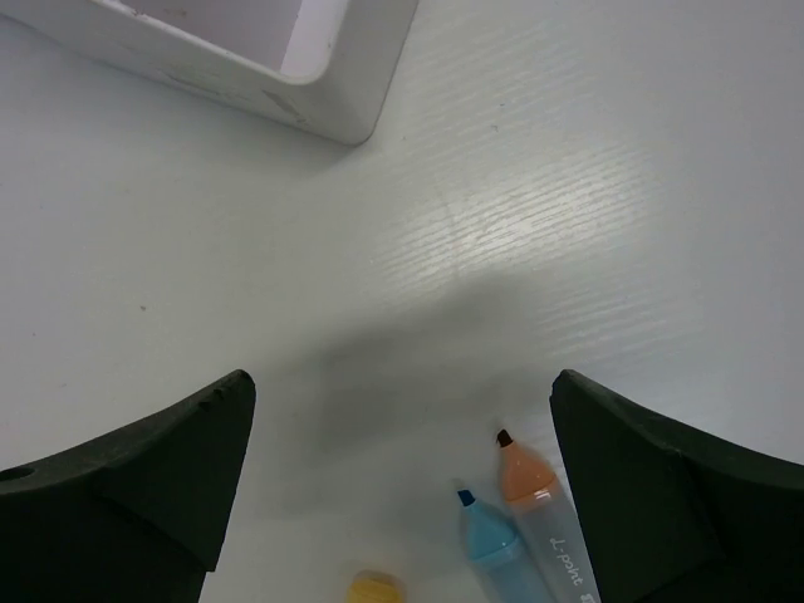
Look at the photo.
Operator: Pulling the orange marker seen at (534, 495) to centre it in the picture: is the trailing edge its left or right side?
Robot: Right.
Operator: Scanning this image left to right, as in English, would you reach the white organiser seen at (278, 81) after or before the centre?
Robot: Before.
